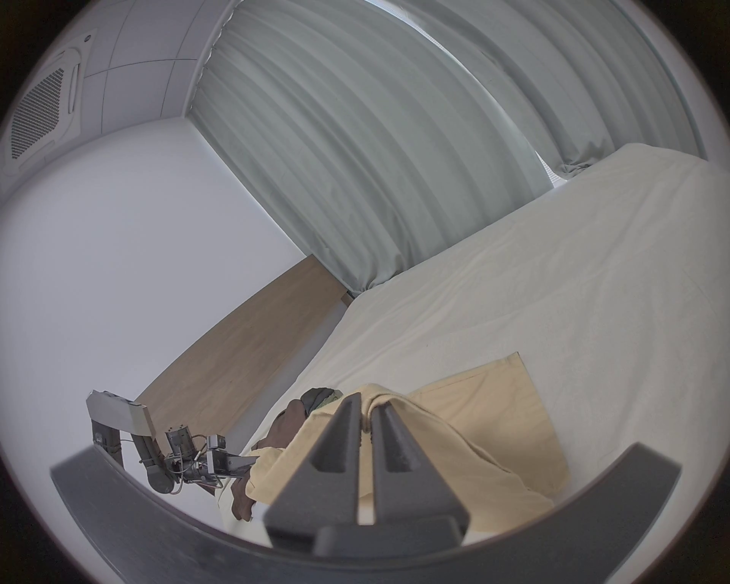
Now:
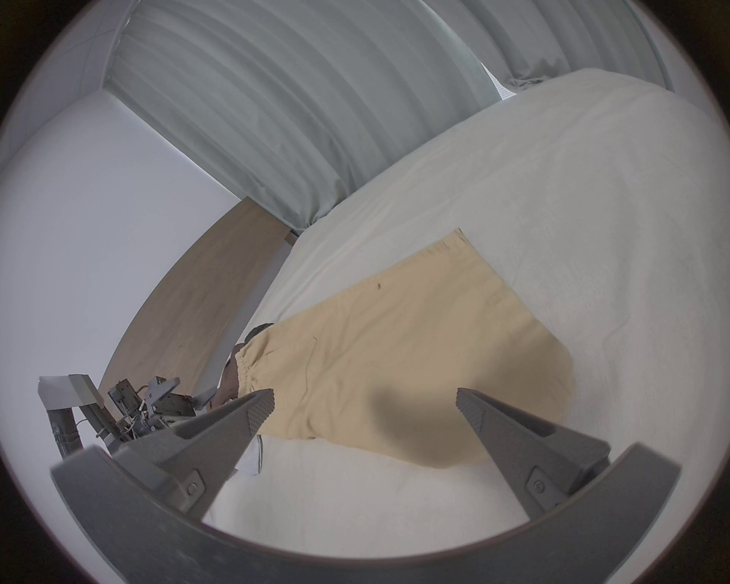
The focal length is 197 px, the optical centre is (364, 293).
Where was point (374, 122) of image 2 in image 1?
[436, 206]
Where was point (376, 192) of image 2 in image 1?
[437, 278]
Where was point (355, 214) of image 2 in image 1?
[416, 296]
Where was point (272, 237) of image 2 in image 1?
[330, 296]
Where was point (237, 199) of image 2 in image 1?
[303, 254]
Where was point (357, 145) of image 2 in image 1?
[419, 224]
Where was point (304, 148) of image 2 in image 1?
[371, 222]
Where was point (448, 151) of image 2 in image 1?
[507, 249]
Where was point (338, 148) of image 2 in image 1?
[402, 225]
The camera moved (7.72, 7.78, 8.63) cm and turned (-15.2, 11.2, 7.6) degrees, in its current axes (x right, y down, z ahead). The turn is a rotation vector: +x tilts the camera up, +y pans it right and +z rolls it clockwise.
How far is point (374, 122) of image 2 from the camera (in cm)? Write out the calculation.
Match in image 1: (436, 206)
Lens distortion: too large to triangulate
Estimated depth ≈ 75.6 cm
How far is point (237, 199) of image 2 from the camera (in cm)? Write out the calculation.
Match in image 1: (303, 254)
Lens distortion: too large to triangulate
Estimated depth ≈ 113.2 cm
